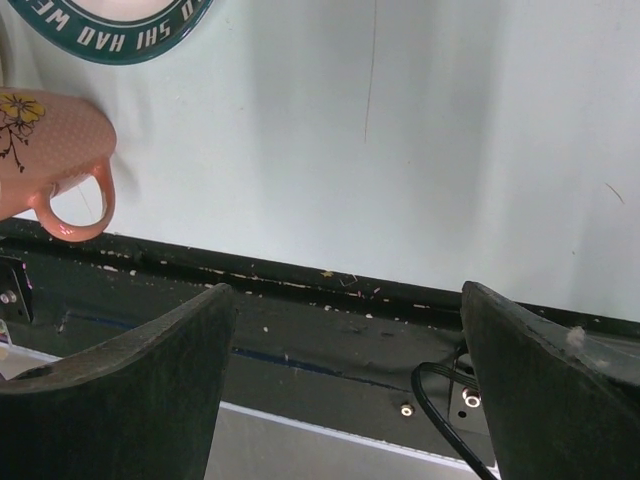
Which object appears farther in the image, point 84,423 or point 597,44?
point 597,44

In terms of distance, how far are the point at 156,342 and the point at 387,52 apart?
0.215 metres

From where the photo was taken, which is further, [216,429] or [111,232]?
[216,429]

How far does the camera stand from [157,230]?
361mm

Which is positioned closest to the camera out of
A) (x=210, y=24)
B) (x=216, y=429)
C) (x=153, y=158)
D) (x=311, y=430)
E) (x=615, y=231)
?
(x=615, y=231)

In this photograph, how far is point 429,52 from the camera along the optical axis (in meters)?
0.239

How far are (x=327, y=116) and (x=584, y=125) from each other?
149mm

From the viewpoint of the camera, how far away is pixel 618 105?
21.5cm

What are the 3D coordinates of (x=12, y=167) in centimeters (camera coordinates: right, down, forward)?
(-17.5, -4.1, 25.6)

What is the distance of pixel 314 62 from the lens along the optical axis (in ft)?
0.869

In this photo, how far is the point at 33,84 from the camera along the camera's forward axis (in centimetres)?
34.9

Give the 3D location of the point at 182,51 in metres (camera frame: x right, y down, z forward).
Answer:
(-0.092, -0.126, 0.294)

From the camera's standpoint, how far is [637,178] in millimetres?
224

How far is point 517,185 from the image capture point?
0.813ft

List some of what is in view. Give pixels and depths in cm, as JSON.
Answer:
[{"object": "pink mug", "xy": [16, 150], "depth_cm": 25.8}]

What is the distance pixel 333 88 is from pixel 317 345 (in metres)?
0.193

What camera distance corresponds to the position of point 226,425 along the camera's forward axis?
41.6 cm

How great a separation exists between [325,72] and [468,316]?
0.608ft
